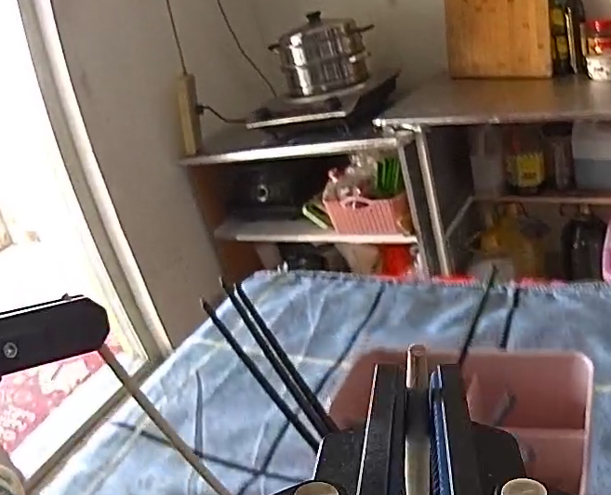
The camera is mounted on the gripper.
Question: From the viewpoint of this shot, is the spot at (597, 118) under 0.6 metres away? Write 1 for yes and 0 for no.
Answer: 0

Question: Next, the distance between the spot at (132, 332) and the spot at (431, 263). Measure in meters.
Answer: 0.93 metres

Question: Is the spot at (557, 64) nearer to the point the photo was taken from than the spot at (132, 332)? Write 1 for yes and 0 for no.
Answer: 1

